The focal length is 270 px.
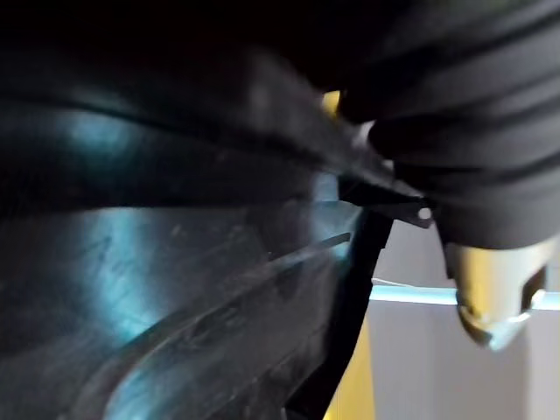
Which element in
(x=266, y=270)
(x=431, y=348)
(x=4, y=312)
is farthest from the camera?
(x=431, y=348)

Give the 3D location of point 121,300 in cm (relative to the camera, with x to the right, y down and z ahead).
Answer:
(-4.7, 2.2, 7.9)

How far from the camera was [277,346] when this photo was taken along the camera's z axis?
169 millimetres

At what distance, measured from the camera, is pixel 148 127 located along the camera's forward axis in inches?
2.37

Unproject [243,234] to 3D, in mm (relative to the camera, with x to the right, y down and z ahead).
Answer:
(-17, 4, 113)

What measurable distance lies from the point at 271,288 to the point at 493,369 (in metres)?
0.707

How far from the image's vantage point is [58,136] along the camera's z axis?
5.8 cm

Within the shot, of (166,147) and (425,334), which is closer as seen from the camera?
(166,147)

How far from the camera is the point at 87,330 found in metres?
0.073

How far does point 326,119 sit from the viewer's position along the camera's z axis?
89mm

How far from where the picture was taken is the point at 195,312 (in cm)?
10.4

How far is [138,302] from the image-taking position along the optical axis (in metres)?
0.084

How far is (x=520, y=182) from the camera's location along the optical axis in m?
0.082

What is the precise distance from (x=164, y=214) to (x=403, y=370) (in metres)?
0.773

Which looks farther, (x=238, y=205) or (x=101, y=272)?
(x=238, y=205)

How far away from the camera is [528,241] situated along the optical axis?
11.5cm

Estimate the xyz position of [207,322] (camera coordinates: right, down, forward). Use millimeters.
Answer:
(-32, 40, 113)

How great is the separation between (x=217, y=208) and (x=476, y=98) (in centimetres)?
7.9

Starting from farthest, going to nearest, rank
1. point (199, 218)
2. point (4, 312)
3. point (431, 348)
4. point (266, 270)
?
point (431, 348), point (266, 270), point (199, 218), point (4, 312)

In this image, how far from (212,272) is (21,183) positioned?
65 mm

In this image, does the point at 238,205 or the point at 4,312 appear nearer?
the point at 4,312

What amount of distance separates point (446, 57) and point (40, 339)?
111 mm

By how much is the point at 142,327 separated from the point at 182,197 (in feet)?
0.152
